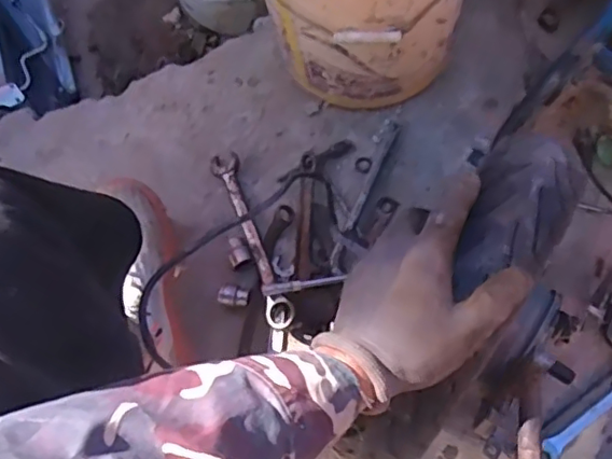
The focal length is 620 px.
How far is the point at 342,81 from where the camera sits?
0.81m

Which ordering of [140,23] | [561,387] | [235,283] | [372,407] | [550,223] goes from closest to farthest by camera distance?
[372,407]
[550,223]
[561,387]
[235,283]
[140,23]

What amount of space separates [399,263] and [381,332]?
50mm

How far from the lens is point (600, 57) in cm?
73.9

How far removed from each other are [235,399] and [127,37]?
95.8 cm

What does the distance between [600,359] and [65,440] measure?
0.64 m

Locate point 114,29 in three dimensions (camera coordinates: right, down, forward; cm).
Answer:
(-34.5, -36.2, 115.1)

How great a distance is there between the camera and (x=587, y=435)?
718mm

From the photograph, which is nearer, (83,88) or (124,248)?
(124,248)

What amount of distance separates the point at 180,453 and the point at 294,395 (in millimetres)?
74

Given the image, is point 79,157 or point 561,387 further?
point 79,157

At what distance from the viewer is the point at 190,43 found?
1.14m

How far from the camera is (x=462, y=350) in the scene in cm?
40.4

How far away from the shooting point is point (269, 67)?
36.53 inches

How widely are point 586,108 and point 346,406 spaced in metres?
0.66

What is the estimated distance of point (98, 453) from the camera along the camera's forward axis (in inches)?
12.23

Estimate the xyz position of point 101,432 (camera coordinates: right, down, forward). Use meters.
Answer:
(-0.100, 0.100, 0.314)

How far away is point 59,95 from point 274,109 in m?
0.44

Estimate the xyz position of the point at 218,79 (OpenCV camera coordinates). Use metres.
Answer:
(-0.129, -0.222, 0.929)

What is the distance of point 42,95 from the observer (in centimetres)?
111.9

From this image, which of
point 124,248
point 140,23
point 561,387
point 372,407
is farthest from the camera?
point 140,23

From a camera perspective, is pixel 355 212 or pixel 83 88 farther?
pixel 83 88

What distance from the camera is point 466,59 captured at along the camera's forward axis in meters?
0.88
